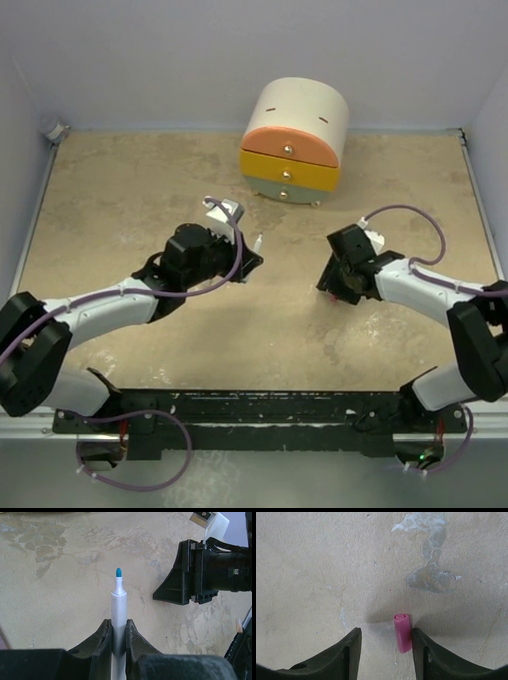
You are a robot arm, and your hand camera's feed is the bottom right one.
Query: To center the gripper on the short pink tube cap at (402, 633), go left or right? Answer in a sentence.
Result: The side of the gripper that the short pink tube cap at (402, 633) is on is the right.
